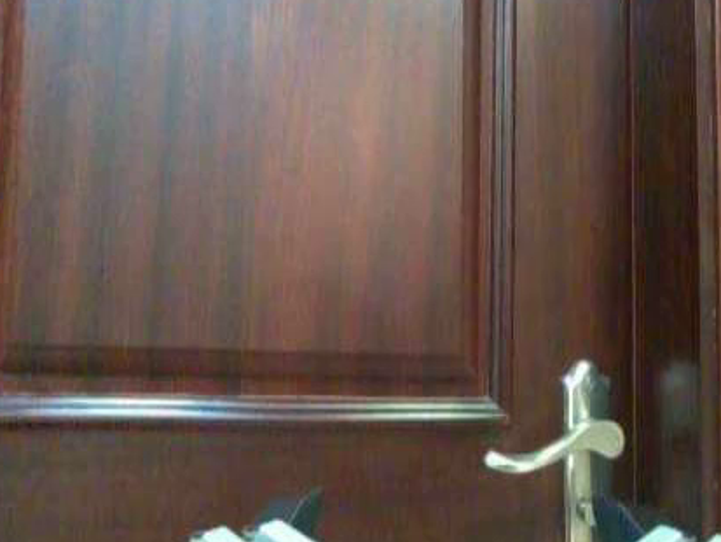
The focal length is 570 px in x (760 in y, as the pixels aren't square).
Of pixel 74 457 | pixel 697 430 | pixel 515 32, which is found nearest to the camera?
pixel 697 430

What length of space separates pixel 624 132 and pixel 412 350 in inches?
9.38

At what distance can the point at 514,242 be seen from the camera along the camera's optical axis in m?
0.470

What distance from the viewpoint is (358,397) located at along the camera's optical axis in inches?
17.84

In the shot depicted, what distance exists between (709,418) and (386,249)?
264 millimetres

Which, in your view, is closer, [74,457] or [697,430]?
[697,430]

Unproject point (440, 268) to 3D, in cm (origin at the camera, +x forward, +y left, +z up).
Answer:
(46.6, -6.9, 0.2)

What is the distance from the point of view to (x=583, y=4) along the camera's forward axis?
490 millimetres

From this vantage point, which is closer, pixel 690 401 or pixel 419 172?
pixel 690 401

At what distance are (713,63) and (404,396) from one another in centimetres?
30.3

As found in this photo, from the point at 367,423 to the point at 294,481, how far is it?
6.6 centimetres

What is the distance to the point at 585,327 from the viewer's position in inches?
18.30

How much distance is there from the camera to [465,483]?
450mm

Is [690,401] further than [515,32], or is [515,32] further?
[515,32]

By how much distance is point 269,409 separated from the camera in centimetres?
44.9

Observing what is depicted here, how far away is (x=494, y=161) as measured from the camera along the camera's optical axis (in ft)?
1.560

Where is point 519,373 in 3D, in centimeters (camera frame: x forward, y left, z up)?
(46.0, -13.5, -6.4)

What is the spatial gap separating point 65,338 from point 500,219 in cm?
34.5

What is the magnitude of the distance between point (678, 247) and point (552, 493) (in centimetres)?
18.1

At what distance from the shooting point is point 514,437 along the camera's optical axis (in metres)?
0.455

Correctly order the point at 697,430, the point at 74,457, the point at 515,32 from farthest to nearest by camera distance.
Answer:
the point at 515,32 > the point at 74,457 > the point at 697,430

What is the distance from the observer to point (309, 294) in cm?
45.9

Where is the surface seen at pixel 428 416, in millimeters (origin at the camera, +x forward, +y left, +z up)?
(454, -58, -89)
